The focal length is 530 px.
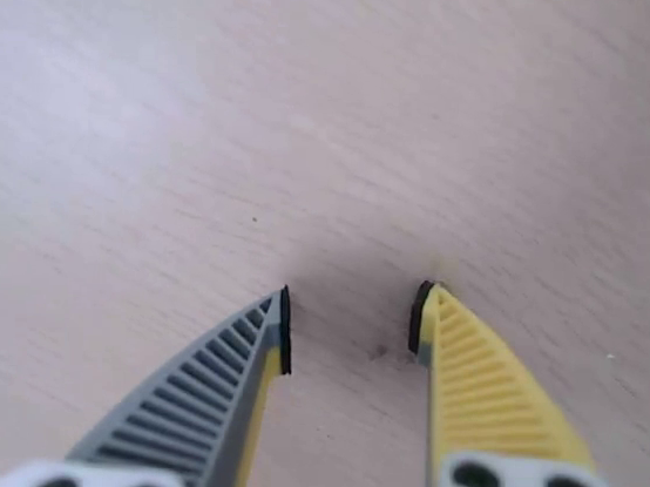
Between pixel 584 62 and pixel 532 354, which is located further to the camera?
pixel 532 354

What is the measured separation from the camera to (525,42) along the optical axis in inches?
4.05

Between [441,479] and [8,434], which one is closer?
[441,479]

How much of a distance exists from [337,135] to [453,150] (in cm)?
2.4

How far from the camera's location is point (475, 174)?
11.3cm

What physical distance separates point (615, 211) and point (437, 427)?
2.50 inches

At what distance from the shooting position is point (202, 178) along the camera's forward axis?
0.115 metres

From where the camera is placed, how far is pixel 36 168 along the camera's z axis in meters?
0.115

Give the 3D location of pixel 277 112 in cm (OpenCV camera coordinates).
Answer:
(-1.0, -2.7, 10.9)

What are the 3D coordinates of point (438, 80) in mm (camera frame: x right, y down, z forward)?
(23, -32, 106)

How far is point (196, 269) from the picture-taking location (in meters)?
0.123

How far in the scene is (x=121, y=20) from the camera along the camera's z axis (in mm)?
103

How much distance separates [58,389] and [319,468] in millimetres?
71

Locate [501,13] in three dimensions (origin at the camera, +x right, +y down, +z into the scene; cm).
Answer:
(3.3, -4.4, 10.1)

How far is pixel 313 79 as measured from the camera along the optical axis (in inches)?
4.19

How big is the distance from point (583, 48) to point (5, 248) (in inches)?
5.15

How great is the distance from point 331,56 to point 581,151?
0.055 metres

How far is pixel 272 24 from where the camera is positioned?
0.103 metres

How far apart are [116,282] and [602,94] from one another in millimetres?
112

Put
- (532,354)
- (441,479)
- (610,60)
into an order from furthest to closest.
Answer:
(532,354) > (610,60) > (441,479)

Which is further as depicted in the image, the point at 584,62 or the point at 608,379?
the point at 608,379

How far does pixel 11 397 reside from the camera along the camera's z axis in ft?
0.454

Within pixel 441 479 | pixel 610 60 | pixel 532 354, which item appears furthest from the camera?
pixel 532 354
